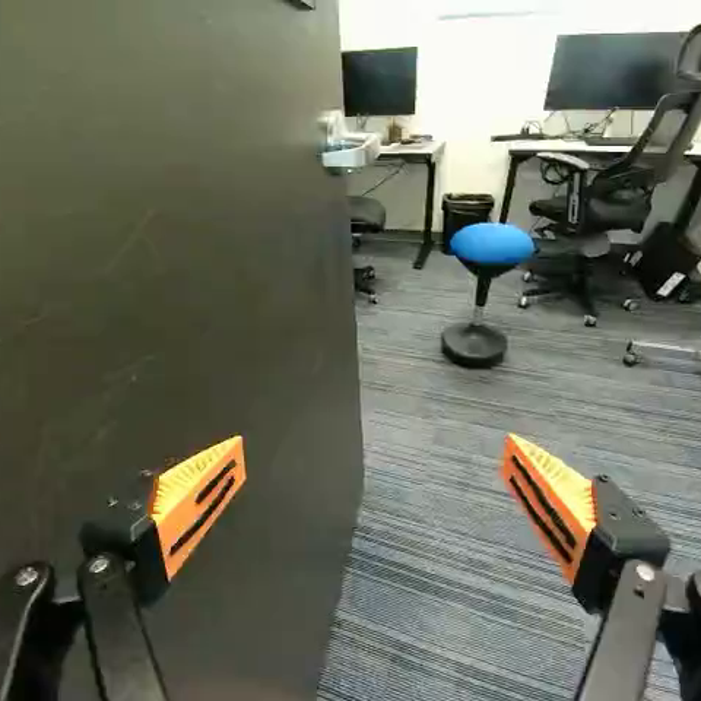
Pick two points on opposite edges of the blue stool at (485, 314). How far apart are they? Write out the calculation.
Real size ≈ 61.2 cm
Endpoints: (481, 367), (494, 224)
Apparent size = √((494 - 481)² + (367 - 224)²) = 144 px
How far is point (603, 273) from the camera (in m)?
2.429
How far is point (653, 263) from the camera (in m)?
2.235
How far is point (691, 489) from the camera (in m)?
1.123
